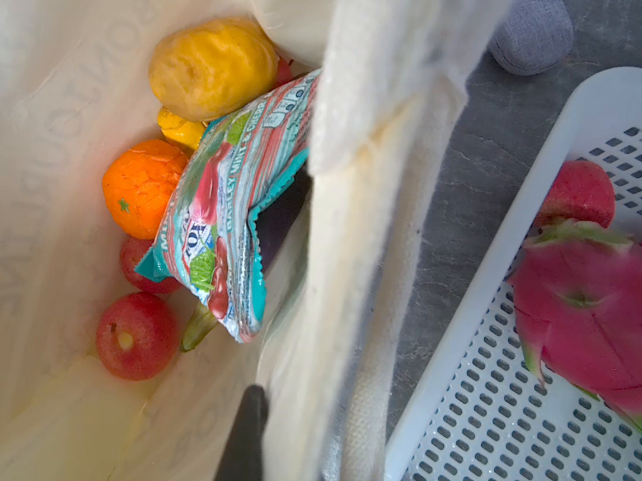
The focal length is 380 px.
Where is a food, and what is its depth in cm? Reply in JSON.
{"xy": [142, 185], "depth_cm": 24.4}
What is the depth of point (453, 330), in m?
0.22
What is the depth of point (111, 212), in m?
0.25
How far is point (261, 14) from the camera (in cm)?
22.8
